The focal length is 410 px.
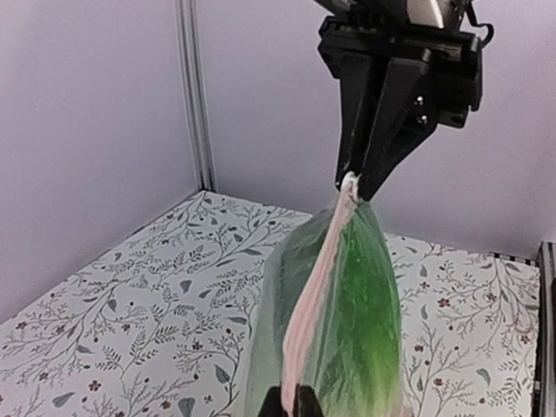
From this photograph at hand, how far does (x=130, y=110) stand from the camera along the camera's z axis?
718mm

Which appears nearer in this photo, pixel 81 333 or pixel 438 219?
pixel 81 333

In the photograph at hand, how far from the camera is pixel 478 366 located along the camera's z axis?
0.424 m

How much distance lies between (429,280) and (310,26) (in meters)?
0.476

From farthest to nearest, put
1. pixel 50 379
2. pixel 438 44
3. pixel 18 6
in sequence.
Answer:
pixel 18 6
pixel 50 379
pixel 438 44

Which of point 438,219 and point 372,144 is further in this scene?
point 438,219

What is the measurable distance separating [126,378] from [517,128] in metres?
0.677

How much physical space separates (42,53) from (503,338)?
30.81 inches

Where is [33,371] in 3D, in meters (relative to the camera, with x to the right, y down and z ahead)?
(-0.327, 0.219, 0.448)

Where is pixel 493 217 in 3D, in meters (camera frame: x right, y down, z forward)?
(0.384, 0.018, 0.655)

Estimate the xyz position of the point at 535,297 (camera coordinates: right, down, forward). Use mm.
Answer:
(381, 135, 511)

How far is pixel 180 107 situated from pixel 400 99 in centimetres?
70.8

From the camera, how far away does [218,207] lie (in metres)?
0.830

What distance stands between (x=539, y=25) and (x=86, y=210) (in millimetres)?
812

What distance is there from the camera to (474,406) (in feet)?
1.233

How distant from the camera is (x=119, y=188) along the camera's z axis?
0.733 meters

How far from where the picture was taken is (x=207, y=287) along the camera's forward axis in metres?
0.603

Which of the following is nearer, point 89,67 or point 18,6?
point 18,6

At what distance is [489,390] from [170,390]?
0.370 metres

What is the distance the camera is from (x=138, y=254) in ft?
2.265

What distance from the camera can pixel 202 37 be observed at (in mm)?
789

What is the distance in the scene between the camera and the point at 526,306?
19.60 inches

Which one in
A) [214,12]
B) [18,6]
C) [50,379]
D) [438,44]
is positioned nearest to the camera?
[438,44]
